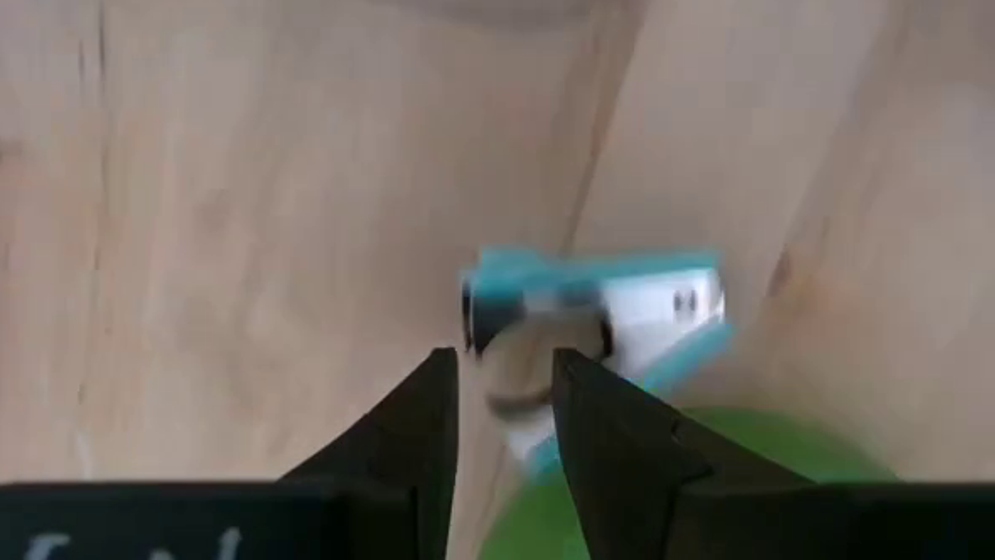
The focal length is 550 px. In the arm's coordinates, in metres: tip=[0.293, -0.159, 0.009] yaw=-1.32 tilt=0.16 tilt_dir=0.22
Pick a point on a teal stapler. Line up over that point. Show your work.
Teal stapler: at (601, 317)
Where the gripper would land: (504, 356)
Offset right in the image ≈ 0.021 m
Offset up in the image ≈ 0.010 m
Image right, in the arm's axes = (cos(yaw), sin(yaw)) = (cos(-1.32), sin(-1.32)) = (0.248, -0.969)
Image up, in the arm's axes = (-sin(yaw), cos(yaw)) = (0.969, 0.248)
Move = offset right × image right + offset up × image up = 0.021 × (0.248, -0.969) + 0.010 × (0.969, 0.248) = (0.015, -0.018) m
New position = tip + move = (0.293, -0.159) + (0.015, -0.018) = (0.308, -0.177) m
Distance to move = √(0.015² + (-0.018)²) = 0.023 m
Lined up already (within 0.02 m)? 0.023 ≥ 0.02, so no
